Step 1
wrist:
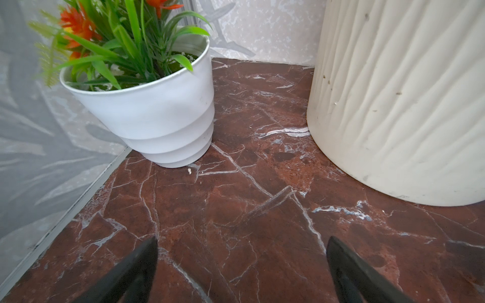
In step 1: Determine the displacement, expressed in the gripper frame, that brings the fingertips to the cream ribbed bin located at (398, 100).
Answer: Right: 11.3 cm; up: 6.4 cm; forward: 6.0 cm
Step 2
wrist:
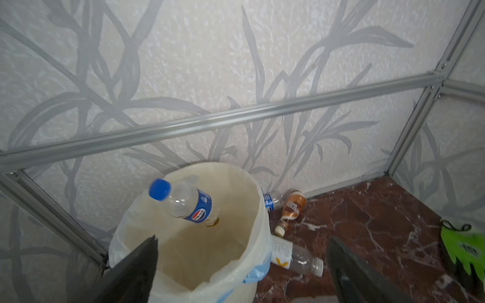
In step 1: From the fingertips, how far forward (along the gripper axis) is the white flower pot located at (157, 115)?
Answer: 7.7 cm
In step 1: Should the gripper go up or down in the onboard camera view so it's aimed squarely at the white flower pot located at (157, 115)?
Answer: Up
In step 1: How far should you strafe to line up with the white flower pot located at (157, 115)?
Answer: Left: 6.8 cm
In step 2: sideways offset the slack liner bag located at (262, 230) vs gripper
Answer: Right: 3.7 cm
